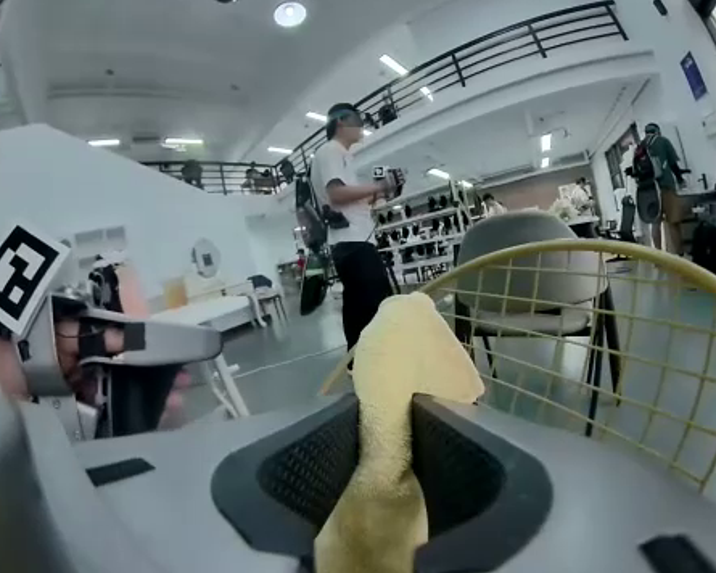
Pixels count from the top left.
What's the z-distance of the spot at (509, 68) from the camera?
7.7 ft
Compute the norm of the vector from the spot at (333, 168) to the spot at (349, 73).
19.8 ft
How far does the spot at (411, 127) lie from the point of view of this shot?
11.1 ft
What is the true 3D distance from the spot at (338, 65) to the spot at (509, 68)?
12.5 ft
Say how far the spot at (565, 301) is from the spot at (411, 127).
12.9 ft
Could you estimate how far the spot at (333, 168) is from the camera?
3.9 ft
